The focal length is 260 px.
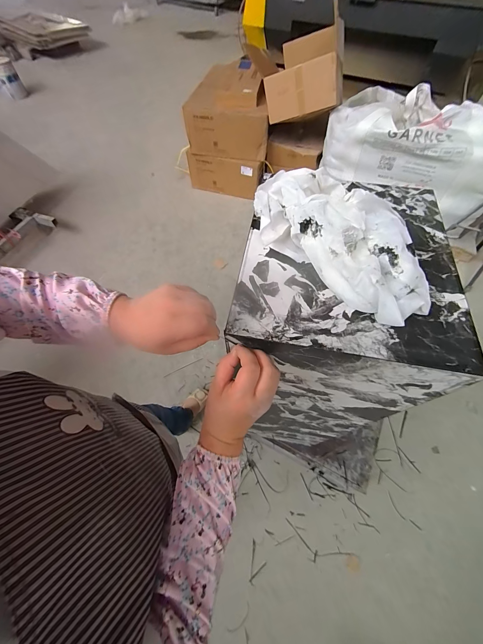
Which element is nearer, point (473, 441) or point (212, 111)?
point (473, 441)

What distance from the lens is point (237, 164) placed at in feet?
6.257

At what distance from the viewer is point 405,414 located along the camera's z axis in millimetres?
1273

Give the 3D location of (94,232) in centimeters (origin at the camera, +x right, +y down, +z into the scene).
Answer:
(-105.5, -64.0, 184.5)

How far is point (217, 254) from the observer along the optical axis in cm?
173.3

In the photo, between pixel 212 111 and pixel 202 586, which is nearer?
pixel 202 586

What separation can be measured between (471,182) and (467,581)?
1.780 meters

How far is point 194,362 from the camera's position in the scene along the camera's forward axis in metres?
1.431

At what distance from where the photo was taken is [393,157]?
1473mm

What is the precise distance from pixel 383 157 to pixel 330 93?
0.478 m

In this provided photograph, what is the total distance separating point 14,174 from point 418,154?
92.64 inches

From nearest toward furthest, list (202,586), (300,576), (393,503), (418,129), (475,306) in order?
(202,586) < (300,576) < (393,503) < (418,129) < (475,306)

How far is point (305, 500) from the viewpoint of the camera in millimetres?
1121

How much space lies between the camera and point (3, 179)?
1.579m

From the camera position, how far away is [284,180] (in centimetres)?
34.5

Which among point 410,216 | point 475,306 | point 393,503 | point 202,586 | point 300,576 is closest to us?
point 202,586

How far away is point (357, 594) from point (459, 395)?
0.981 meters

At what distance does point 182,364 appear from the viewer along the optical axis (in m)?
1.428

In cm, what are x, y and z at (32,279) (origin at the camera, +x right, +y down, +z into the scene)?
(-25.4, -5.2, 31.4)

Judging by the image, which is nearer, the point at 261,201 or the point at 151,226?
the point at 261,201

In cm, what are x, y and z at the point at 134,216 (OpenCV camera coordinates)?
(-80.0, -79.4, 193.4)

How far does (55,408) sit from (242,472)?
1.098 meters

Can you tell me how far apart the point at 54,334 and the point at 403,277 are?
0.439m
